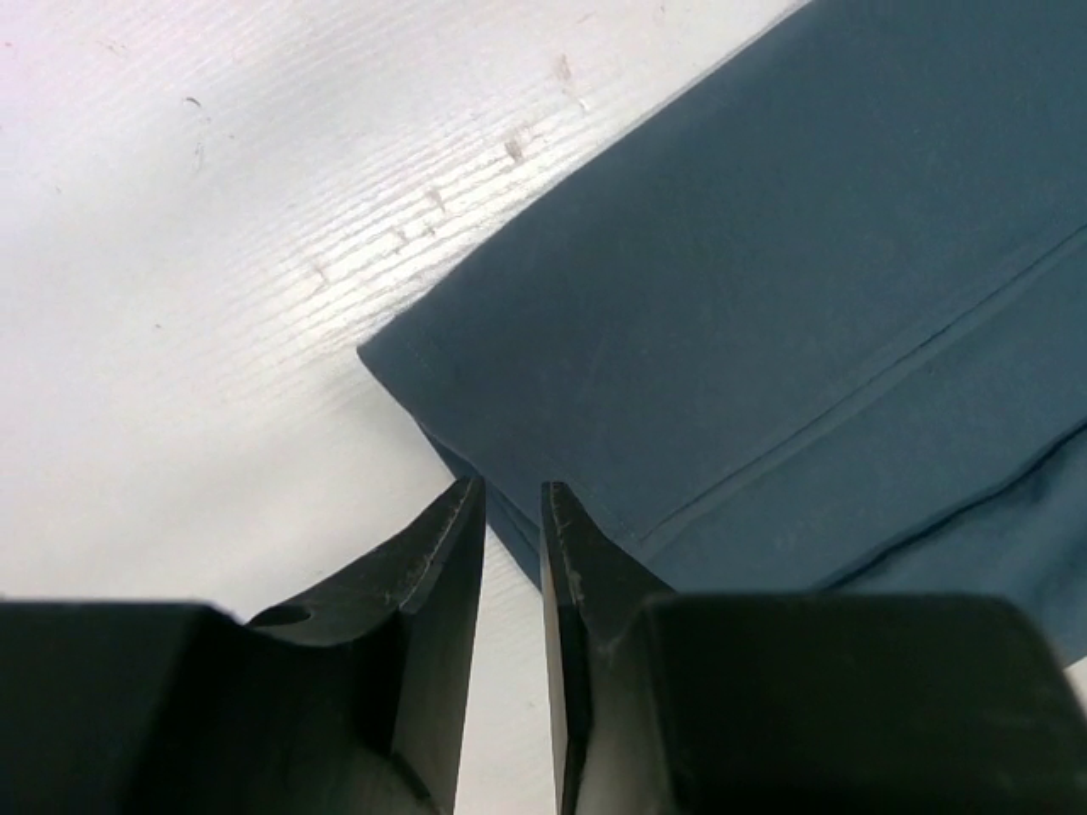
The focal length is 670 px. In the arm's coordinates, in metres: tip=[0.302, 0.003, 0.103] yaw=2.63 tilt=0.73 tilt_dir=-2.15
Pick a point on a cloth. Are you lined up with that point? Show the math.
Cloth: at (787, 330)
Going straight down, the gripper lands at: (508, 428)
Error right in the picture ~ 0.099 m
Error up in the picture ~ 0.035 m
Picture right, in the arm's axes = (cos(yaw), sin(yaw)) = (cos(2.63), sin(2.63)) = (-0.872, 0.490)
Picture up, in the arm's axes = (-sin(yaw), cos(yaw)) = (-0.490, -0.872)
Move = error right * picture right + error up * picture up = 0.099 * (-0.872, 0.490) + 0.035 * (-0.490, -0.872) = (-0.103, 0.018) m
Goal = tip + move = (0.302, 0.003) + (-0.103, 0.018) = (0.199, 0.021) m
Distance to move = sqrt((-0.103)**2 + 0.018**2) = 0.105 m
Lined up (within 0.02 m)? 0.105 >= 0.02, so no
